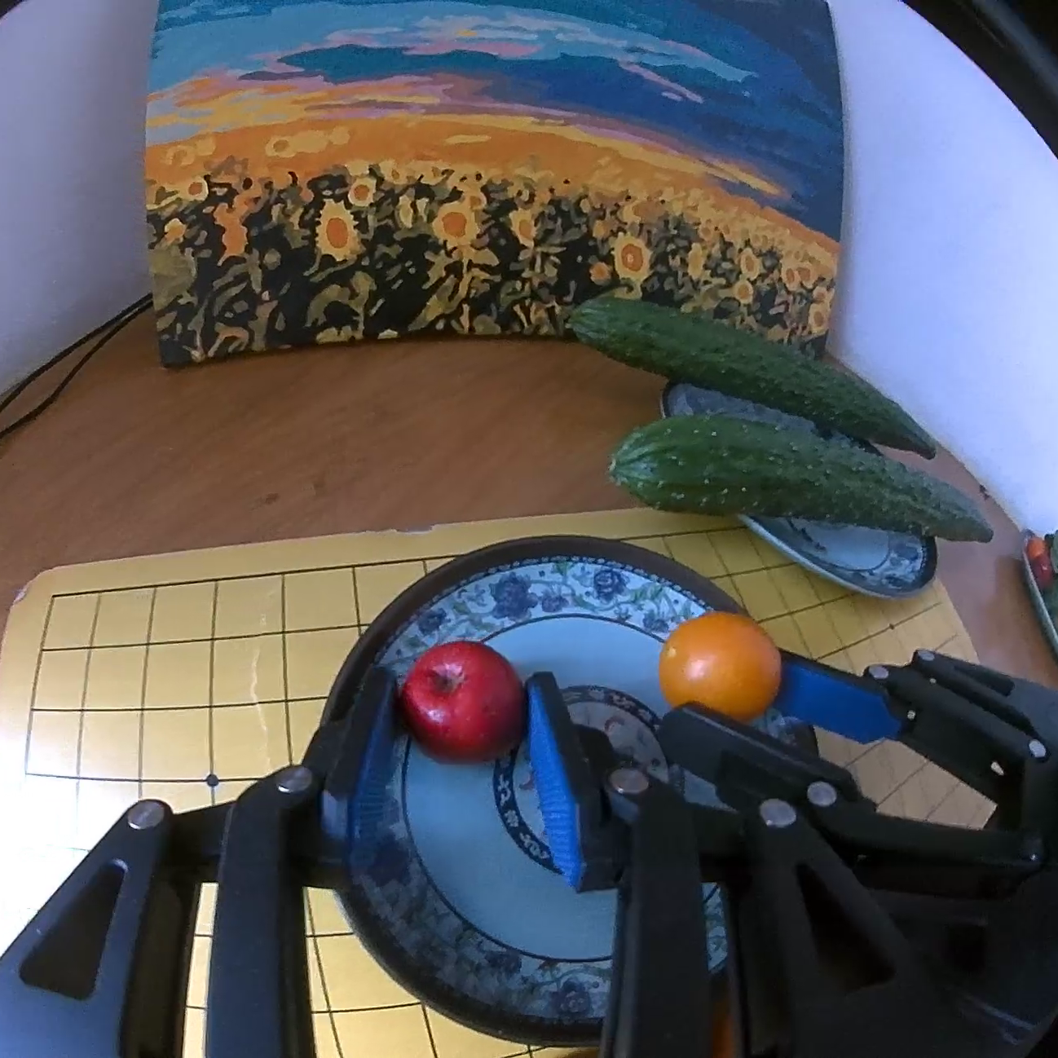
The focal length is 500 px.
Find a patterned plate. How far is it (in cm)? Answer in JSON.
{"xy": [460, 903], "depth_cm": 10.1}
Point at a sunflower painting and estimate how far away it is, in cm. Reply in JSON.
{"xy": [356, 167], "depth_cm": 19.2}
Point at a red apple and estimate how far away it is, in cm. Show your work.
Position in the image: (460, 697)
Endpoints: (400, 702), (524, 702)
Size in pixels = 524 - 400 = 124 px
Physical size ≈ 2.9 cm
Depth = focal length × physical size / size in pixels = 500 × 2.9 / 124 = 11.7 cm
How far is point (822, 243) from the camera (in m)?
0.255
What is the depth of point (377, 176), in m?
0.198
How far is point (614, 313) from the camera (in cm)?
20.9
